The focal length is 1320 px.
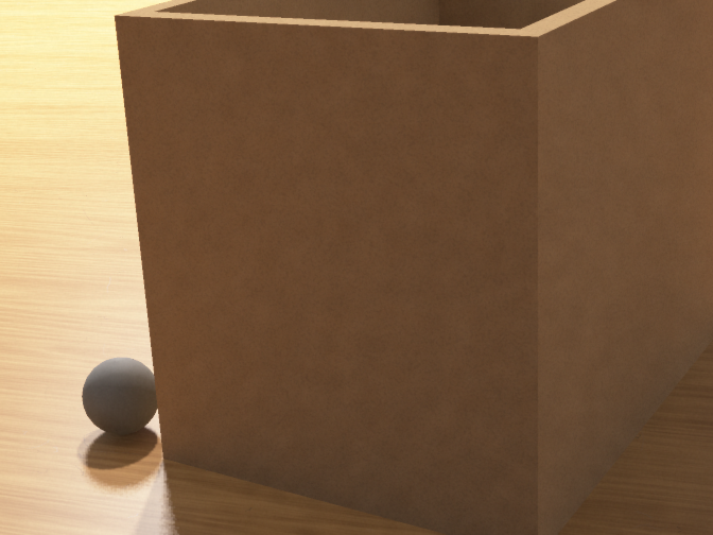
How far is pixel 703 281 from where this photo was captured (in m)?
0.723

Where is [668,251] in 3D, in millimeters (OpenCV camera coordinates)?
(155, -8, 658)

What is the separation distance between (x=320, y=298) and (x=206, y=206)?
68 millimetres

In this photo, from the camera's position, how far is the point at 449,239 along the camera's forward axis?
0.526 metres

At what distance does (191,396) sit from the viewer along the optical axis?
0.629 m

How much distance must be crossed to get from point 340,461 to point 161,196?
14.5 centimetres

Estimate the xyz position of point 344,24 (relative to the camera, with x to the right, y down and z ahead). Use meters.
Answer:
(-0.005, -0.096, 0.523)

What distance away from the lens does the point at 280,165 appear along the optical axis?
0.557 m

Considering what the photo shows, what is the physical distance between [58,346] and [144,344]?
5.3 cm

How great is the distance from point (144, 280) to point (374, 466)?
14.0 centimetres

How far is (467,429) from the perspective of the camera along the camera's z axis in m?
0.552

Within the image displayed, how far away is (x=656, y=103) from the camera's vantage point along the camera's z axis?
23.95 inches

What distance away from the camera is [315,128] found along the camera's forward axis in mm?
542

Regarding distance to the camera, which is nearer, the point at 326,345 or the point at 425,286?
the point at 425,286

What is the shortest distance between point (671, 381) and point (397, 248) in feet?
0.734

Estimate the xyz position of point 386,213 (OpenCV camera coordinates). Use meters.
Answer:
(0.012, -0.022, 0.538)

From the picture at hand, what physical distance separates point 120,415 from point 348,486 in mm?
133

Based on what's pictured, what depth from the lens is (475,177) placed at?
0.511 metres

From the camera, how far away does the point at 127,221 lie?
3.340 ft

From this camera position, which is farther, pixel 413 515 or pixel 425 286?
pixel 413 515
